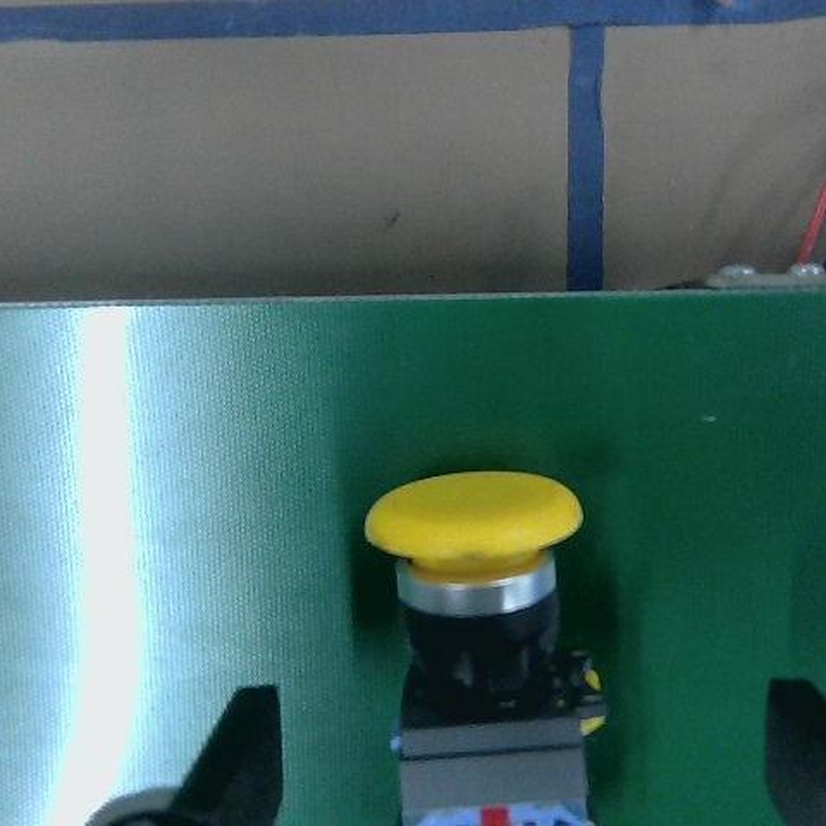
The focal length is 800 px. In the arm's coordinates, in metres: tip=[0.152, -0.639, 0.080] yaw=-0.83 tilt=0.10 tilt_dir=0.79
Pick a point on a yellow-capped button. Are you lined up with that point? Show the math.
Yellow-capped button: at (474, 525)
Spot straight below the gripper: (518, 701)
Offset right in the picture: about -0.008 m
Offset up in the picture: about 0.039 m
Picture right, in the arm's axes = (cos(yaw), sin(yaw)) = (cos(-0.83), sin(-0.83)) = (0.675, -0.738)
Picture up, in the arm's axes = (-sin(yaw), cos(yaw)) = (0.738, 0.675)
Move = offset right * picture right + offset up * picture up = -0.008 * (0.675, -0.738) + 0.039 * (0.738, 0.675) = (0.023, 0.032) m
New position = tip + move = (0.152, -0.639) + (0.023, 0.032) = (0.175, -0.607) m
Length of the move = sqrt(0.023^2 + 0.032^2) = 0.039 m
Lined up (within 0.02 m)? 0.039 >= 0.02, so no
